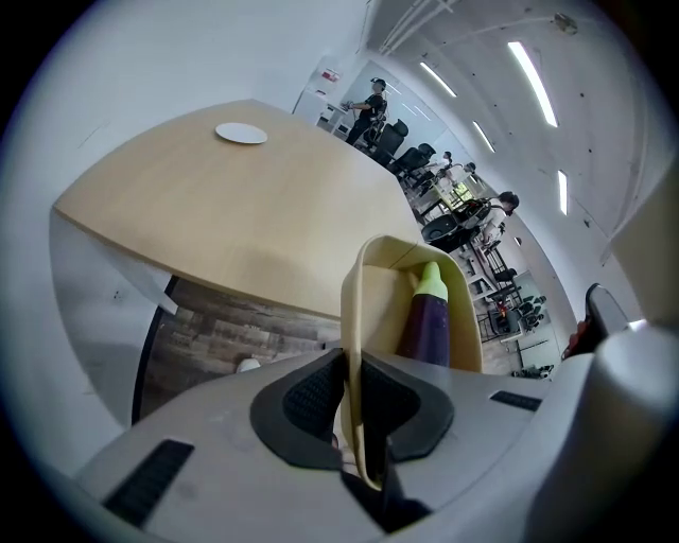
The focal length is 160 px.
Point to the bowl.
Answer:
(359, 307)

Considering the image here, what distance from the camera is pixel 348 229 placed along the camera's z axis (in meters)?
0.356

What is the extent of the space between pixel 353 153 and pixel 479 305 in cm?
392.8

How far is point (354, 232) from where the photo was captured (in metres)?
0.362

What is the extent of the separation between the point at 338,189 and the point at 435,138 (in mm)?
5763

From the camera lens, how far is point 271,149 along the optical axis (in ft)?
1.158

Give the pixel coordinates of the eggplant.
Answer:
(427, 327)

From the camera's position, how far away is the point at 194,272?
0.152 metres

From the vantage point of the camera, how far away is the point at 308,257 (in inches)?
10.10

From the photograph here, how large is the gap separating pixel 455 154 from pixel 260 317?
6.555 metres

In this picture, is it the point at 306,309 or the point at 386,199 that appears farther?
the point at 386,199

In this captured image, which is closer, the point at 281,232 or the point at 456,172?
the point at 281,232

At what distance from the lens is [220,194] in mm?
214

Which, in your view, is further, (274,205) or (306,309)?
(274,205)

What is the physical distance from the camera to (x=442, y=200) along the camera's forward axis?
251.0 centimetres

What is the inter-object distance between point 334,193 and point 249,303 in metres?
0.739

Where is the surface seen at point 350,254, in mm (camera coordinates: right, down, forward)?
(18, -35, 319)

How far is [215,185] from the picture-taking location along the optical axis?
21.7 cm

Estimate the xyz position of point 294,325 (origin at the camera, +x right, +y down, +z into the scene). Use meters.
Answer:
(-0.274, 0.311, 0.886)
